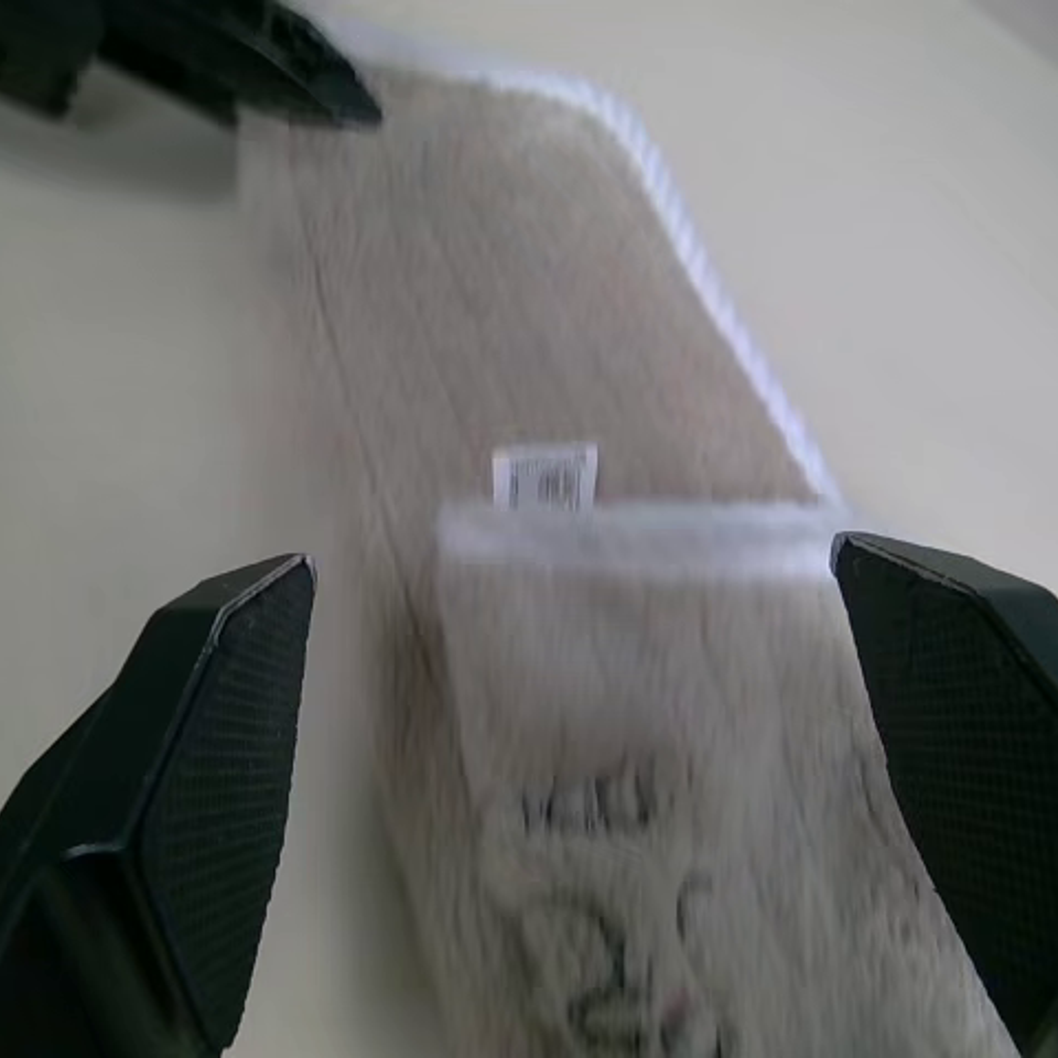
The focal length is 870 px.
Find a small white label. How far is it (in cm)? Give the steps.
Position in the image: (543, 477)
Edges: (492, 474), (596, 474)
Size in the image = 596 - 492 = 104 px
Real size ≈ 2.0 cm
Depth = focal length × real size / size in the image = 870 × 2.0 / 104 = 16.7 cm
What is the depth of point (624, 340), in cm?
20.1
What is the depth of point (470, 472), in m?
0.165
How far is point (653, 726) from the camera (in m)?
0.121
